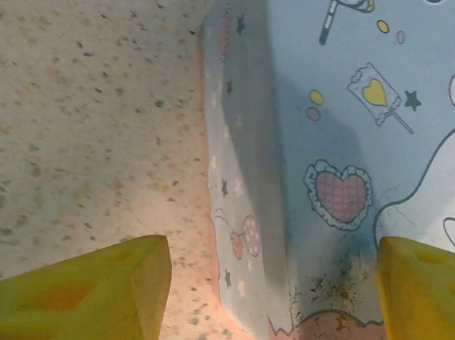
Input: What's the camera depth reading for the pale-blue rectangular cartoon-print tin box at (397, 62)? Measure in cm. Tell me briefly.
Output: 10.5cm.
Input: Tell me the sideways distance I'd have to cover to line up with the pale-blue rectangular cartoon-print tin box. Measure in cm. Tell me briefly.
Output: It's 3.3cm to the right.
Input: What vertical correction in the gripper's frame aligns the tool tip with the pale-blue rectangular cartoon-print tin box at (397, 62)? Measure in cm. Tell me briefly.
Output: Move 3.8cm up.
